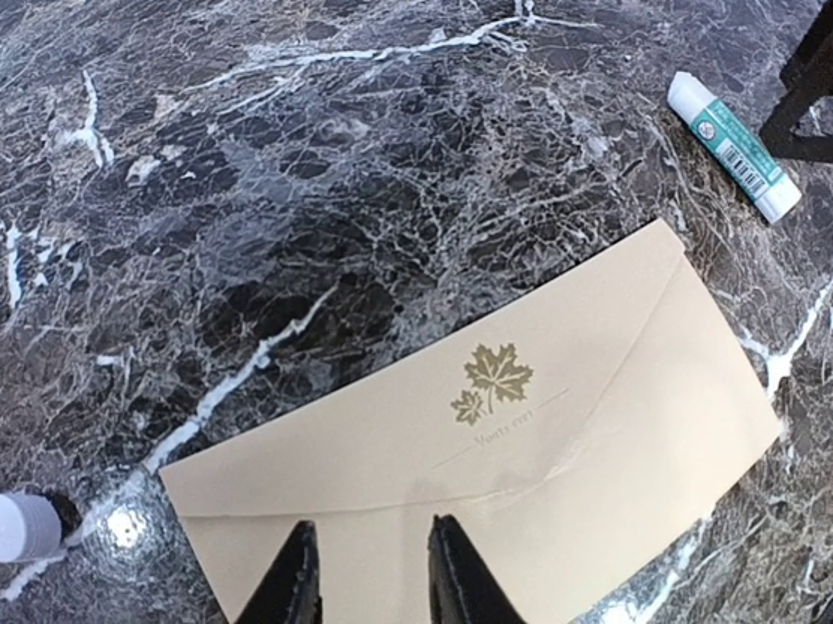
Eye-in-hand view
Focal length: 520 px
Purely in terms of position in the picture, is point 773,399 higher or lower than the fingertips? Higher.
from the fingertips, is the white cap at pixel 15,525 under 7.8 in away Yes.
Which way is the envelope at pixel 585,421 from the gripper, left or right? right
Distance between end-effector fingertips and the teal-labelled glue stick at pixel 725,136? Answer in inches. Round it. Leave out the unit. 9
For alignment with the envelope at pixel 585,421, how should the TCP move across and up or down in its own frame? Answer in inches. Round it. right by 3, down by 1
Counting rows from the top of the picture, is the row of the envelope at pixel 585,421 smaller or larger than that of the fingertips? Smaller.
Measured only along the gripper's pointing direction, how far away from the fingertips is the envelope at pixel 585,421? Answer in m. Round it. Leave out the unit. 0.07
